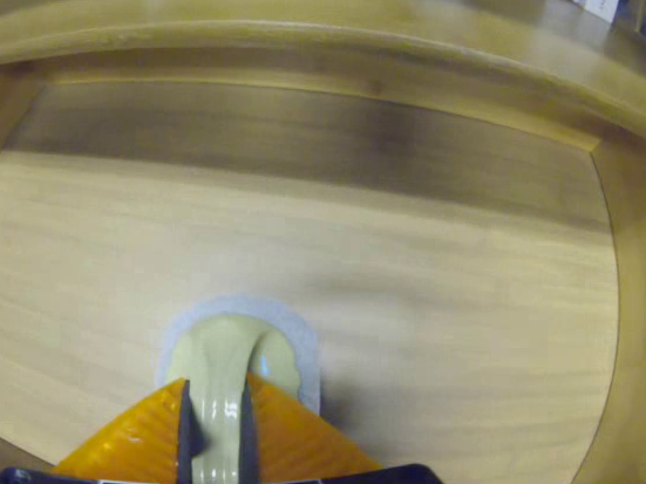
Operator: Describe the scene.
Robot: A gripper with orange fingers is holding part of a shiny, pale green object. The object is over a whitish pad with a rounded edge, on a light wooden surface. Raised wooden edges surround the surface, which is otherwise mostly empty.
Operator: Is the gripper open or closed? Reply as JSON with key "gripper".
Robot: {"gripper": "closed"}
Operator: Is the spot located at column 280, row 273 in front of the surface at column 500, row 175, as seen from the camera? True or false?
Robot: True
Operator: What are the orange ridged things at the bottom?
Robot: The gripper's fingers
